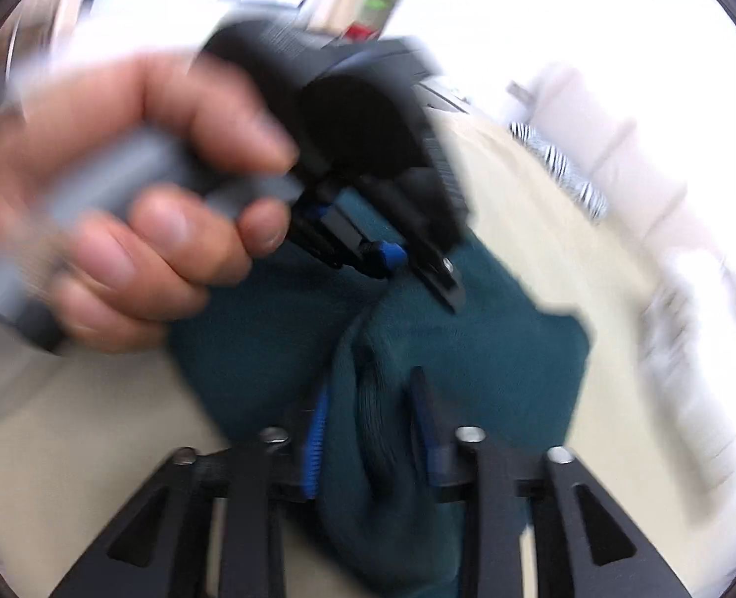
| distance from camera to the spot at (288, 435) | 7.4 cm |
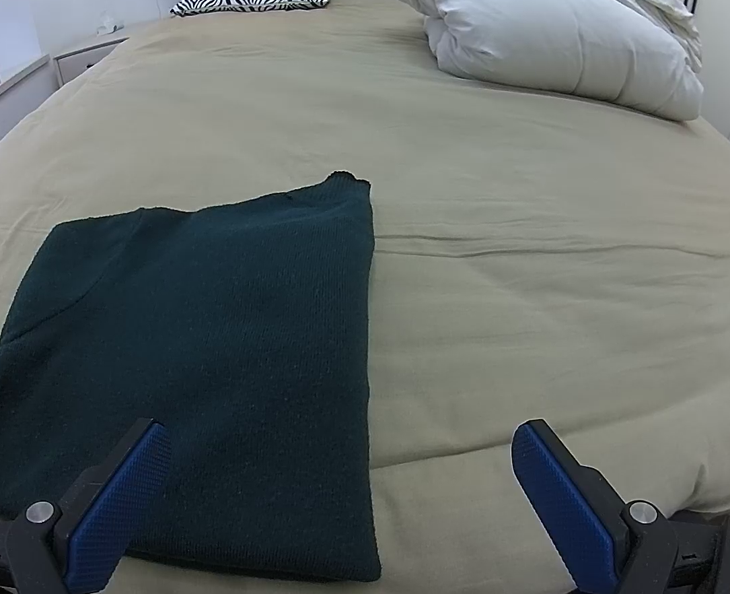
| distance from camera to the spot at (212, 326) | 23.3 cm |
